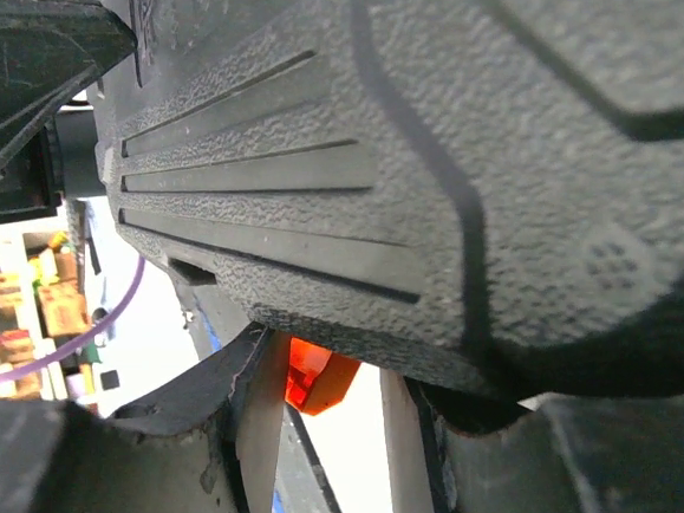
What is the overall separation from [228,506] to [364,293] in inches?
1.45

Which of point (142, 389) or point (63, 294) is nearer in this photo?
point (142, 389)

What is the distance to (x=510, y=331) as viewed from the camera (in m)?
0.07

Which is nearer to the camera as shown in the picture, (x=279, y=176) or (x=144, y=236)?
(x=279, y=176)

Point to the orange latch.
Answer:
(312, 375)

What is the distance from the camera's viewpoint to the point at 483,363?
2.86 inches

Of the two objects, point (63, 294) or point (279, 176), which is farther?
point (63, 294)

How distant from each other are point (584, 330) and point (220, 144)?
0.08 meters

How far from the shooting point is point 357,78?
7.4 centimetres

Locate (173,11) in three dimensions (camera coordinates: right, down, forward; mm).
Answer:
(-40, -58, 121)

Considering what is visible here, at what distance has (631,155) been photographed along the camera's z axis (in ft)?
0.17

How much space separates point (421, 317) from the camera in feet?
0.25

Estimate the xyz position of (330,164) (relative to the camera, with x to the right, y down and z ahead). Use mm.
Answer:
(-2, -15, 83)

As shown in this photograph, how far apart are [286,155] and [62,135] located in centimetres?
30.5

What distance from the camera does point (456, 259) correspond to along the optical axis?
0.07 metres

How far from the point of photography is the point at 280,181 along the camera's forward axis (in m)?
0.09

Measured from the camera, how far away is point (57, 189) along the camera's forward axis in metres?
0.34

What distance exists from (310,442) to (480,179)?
211mm
